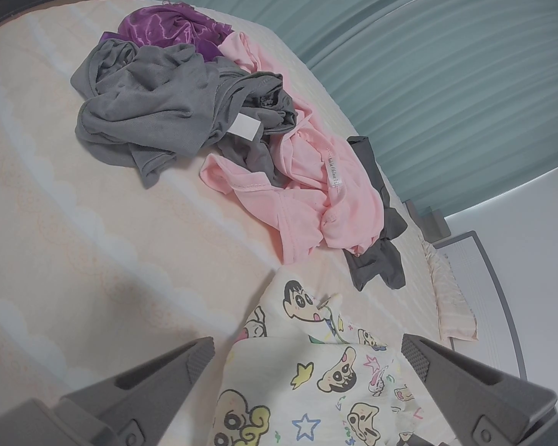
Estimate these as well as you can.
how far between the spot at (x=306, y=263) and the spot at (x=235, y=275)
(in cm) Just about 9.8 centimetres.
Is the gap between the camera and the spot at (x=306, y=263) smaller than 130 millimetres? no
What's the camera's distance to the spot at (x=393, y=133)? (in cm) It's 122.9 centimetres away.
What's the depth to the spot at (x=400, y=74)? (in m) 0.962 metres from the camera.
